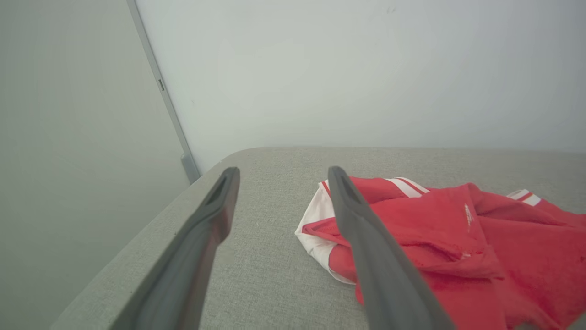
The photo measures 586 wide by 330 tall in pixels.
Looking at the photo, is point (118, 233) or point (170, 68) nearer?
point (118, 233)

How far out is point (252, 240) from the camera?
277 millimetres

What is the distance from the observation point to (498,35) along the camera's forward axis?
44.5 cm

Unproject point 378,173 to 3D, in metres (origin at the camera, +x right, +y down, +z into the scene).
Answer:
(0.138, 0.026, 0.356)

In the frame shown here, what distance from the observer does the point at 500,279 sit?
155 millimetres

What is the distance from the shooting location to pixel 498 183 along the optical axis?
295 mm

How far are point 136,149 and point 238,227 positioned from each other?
57.9cm

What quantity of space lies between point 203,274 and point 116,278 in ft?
1.003

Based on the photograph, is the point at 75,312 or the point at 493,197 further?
the point at 75,312

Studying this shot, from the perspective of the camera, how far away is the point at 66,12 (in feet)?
1.609

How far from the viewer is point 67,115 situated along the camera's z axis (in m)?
0.513

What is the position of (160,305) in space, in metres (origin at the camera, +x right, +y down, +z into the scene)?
(-0.031, 0.035, 0.052)

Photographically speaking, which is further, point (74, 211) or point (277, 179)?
point (74, 211)

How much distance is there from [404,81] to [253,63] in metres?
0.406

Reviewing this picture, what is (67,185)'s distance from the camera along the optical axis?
0.520 metres

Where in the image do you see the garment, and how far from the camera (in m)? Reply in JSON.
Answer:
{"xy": [458, 239], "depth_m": 0.171}

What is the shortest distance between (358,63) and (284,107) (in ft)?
0.787

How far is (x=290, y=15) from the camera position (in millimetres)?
555
